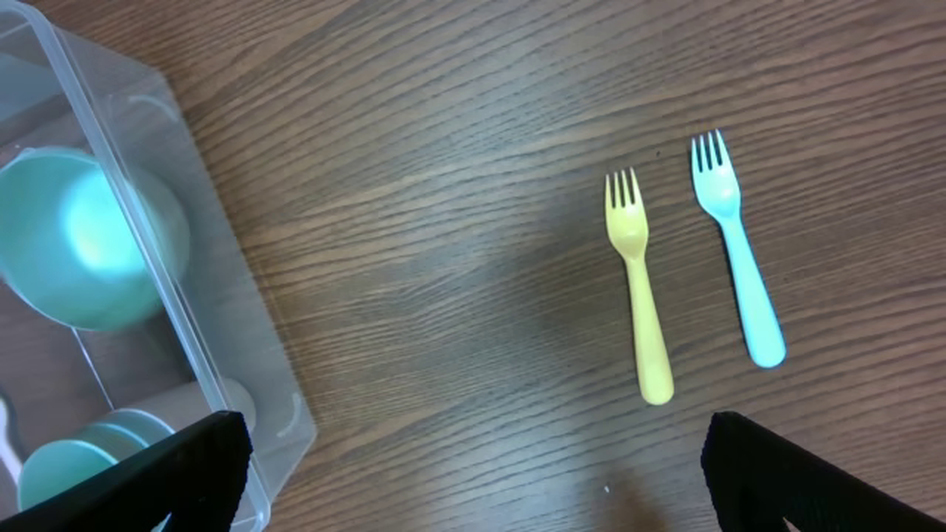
1. Q: fingertip offset to the container at pixel (x=86, y=102) in gripper frame in mm? No need to be exact. Positive means right and up and forward.
(-197, +45, +183)
2. Distance from the jaw tips to the pale blue fork at pixel (x=714, y=175) along the approach axis in mm? No need to be exact.
223
3. Measure how far the yellow fork at pixel (x=625, y=215) is from the gripper's fingertips. Give it in mm. No need to be exact.
246
4. is the pale blue fork at pixel (x=714, y=175) on the gripper's right side
yes
